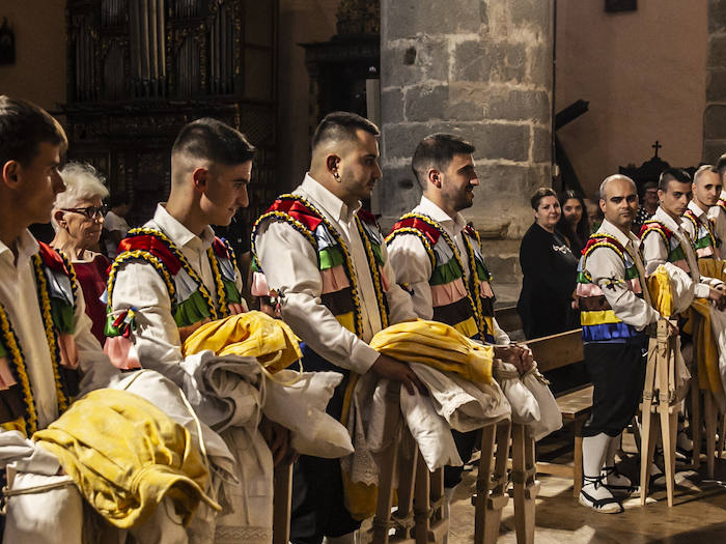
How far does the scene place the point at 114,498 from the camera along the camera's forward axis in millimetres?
2101

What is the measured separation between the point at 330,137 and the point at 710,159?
847cm

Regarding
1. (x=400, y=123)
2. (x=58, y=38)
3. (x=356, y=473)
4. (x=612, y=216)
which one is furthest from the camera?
(x=58, y=38)

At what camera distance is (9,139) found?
2.36 meters

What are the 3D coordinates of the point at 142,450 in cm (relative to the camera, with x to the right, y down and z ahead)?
(-39, 32, 215)

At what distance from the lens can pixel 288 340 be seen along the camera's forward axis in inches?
110

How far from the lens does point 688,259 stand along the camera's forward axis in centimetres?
636

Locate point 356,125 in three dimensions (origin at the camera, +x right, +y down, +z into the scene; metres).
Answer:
(-0.02, -0.43, 3.64)

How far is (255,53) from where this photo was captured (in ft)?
40.9

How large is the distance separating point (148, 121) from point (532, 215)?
640 cm

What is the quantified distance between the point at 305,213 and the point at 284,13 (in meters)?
9.66

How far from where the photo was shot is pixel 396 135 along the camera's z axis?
23.2 feet

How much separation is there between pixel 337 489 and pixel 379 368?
0.46 metres

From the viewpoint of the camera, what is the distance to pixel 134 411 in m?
2.23

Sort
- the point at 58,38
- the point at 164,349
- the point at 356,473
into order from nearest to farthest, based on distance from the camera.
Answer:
the point at 164,349 → the point at 356,473 → the point at 58,38

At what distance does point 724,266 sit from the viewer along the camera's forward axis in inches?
266

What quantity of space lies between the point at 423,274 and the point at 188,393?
1.72 m

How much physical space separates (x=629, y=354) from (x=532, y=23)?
215 cm

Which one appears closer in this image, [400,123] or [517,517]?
[517,517]

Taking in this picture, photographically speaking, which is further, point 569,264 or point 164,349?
point 569,264

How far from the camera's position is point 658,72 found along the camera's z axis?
12024 millimetres

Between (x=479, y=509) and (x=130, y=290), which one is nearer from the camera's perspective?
(x=130, y=290)

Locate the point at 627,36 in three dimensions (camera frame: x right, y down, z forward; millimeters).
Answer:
(2633, -2332, 12201)
